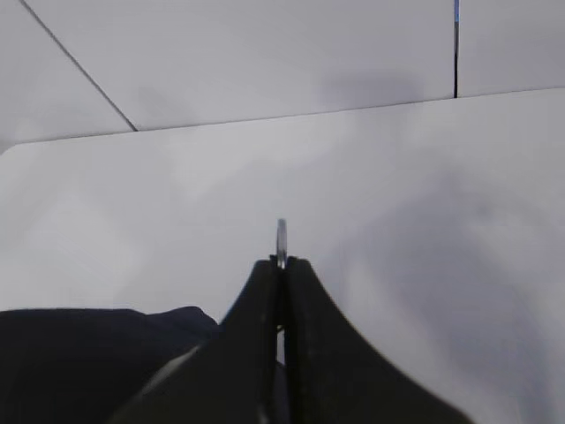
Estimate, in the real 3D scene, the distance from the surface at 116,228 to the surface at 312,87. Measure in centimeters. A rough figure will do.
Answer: It's about 27 cm.
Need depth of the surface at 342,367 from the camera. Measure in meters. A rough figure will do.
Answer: Depth: 0.07 m.
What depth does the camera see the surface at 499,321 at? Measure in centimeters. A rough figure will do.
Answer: The camera is 32 cm from the surface at 499,321.
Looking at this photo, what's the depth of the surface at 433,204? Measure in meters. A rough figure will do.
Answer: I'd say 0.38 m.
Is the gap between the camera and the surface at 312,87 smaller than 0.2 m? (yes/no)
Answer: No
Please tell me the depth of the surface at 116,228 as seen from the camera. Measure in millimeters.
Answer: Around 493 mm.
